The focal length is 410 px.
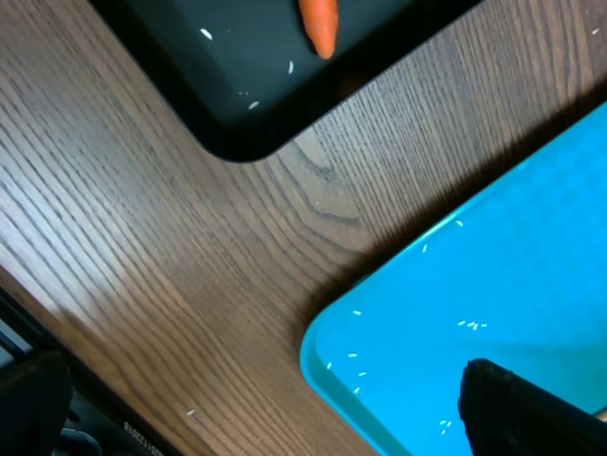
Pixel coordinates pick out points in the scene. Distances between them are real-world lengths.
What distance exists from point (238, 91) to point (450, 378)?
0.875ft

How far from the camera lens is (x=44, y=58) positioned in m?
0.188

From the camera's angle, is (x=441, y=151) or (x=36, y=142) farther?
(x=441, y=151)

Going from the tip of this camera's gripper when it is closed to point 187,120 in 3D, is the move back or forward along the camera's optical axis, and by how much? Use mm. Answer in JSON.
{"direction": "forward", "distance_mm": 89}

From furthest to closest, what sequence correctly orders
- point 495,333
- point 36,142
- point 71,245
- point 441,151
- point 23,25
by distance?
point 495,333 > point 441,151 > point 71,245 > point 36,142 > point 23,25

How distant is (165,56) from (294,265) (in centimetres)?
14.2

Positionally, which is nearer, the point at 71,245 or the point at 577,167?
the point at 71,245

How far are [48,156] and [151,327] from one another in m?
0.122

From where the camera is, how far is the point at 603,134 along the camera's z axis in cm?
27.2

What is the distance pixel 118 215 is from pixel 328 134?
128 mm

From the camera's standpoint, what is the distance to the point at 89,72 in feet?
0.640

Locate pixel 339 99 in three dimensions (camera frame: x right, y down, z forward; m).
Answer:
(0.016, -0.060, 0.195)

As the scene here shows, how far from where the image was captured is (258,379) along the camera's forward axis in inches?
11.69

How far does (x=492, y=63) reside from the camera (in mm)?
241

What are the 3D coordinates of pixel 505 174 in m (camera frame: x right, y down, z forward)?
(0.118, -0.032, 0.253)

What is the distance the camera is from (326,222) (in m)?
0.258

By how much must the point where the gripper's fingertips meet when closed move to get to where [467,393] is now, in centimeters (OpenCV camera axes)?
(4.7, 0.4, 0.3)

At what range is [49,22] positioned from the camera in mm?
183

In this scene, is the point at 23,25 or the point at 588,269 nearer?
the point at 23,25

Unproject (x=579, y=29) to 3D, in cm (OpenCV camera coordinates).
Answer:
(15.5, -11.1, 24.4)

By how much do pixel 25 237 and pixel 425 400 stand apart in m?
0.309

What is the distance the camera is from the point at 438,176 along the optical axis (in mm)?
262

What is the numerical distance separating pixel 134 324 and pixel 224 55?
173 millimetres

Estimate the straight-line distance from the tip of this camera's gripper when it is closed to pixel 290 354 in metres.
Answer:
0.206

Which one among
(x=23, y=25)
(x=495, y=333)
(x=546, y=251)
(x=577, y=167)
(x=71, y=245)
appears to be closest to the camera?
(x=23, y=25)

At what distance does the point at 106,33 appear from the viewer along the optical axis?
18.9cm

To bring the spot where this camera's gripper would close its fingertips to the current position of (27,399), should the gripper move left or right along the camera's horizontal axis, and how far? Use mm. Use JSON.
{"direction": "left", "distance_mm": 43}
